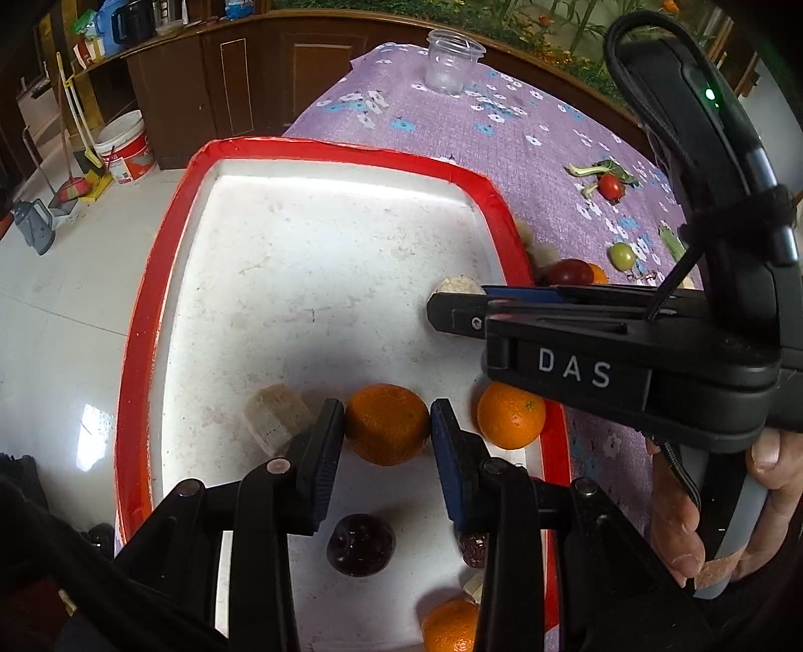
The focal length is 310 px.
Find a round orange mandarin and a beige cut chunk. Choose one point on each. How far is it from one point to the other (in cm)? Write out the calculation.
Round orange mandarin: at (386, 424), depth: about 10.9 cm
Beige cut chunk: at (275, 417), depth: about 11.0 cm
Offset across the image: about 4.3 cm
Depth offset = 11.0 - 10.9 = 0.1 cm
Total distance = sqrt(offset across the image^2 + depth offset^2) = sqrt(4.3^2 + 0.1^2) = 4.3 cm
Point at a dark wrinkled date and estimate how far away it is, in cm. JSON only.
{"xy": [474, 549], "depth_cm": 11.4}
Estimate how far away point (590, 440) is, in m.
0.165
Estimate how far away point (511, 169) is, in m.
0.265
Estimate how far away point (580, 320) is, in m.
0.066
